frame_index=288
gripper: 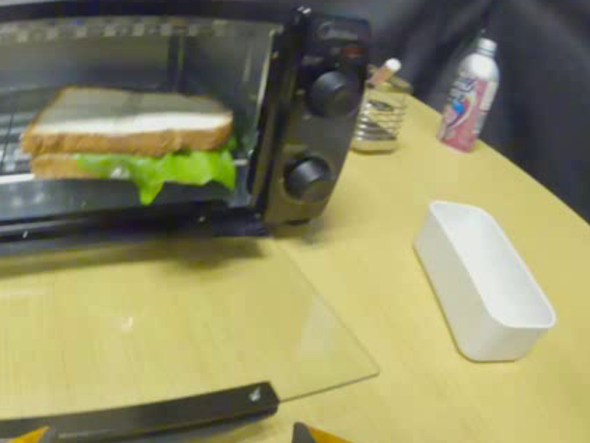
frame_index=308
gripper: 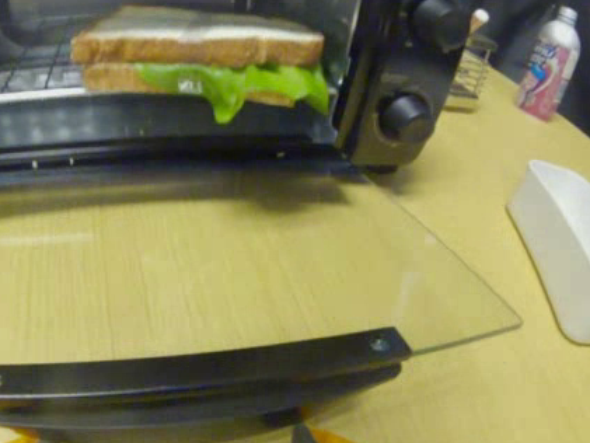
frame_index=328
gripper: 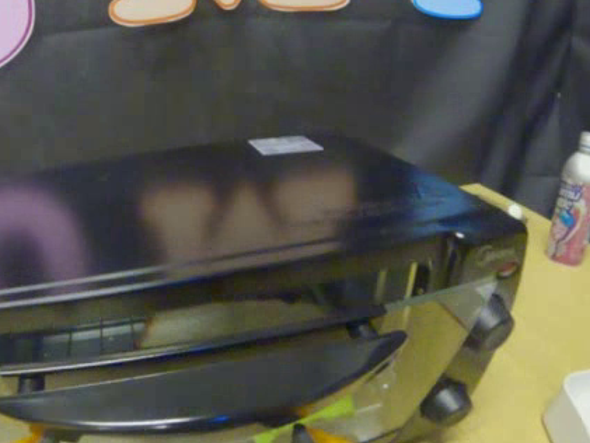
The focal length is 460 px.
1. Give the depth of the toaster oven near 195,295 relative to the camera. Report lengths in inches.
roughly 6.3 inches
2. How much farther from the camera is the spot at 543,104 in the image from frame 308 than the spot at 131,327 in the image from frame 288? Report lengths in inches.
12.3 inches
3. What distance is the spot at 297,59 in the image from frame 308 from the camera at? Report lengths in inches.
roughly 8.0 inches
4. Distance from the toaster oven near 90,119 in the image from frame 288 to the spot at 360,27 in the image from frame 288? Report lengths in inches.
roughly 6.9 inches
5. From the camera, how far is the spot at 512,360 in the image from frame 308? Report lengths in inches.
roughly 9.0 inches
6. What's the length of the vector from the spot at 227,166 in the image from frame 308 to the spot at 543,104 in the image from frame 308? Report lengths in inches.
roughly 20.4 inches
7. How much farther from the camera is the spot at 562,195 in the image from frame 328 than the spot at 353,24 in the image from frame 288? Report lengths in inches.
11.5 inches
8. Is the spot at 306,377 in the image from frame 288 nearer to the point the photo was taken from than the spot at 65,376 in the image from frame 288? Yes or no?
no
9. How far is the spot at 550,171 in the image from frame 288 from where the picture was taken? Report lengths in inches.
roughly 38.3 inches
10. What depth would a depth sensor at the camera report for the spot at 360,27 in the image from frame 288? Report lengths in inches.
roughly 10.4 inches
